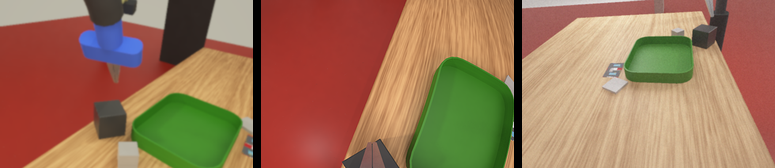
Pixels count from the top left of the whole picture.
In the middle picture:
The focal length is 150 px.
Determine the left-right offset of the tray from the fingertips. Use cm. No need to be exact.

Approximately 18 cm right.

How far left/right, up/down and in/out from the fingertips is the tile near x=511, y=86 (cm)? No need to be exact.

37 cm right, 5 cm up and 13 cm forward, gripper frame.

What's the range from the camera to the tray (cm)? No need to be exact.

Depth: 25 cm.

